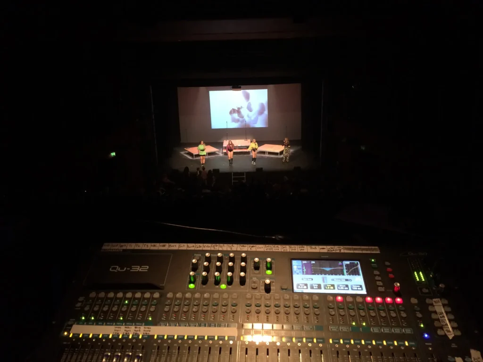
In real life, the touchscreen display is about 15 cm long.
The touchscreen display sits 110 cm from the camera.
